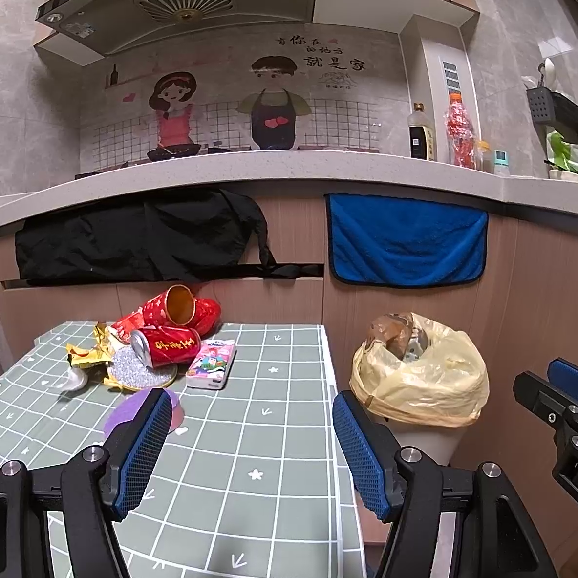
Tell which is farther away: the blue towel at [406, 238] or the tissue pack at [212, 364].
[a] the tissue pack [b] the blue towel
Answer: b
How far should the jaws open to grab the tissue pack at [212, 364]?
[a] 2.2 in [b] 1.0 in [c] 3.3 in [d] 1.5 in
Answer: a
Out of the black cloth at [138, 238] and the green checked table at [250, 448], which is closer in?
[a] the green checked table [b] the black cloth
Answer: a
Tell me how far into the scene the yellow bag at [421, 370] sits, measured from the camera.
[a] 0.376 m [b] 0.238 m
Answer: a
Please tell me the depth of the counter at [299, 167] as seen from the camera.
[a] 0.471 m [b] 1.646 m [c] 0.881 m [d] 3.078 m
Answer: a
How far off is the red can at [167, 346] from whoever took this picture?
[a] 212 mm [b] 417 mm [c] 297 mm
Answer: b
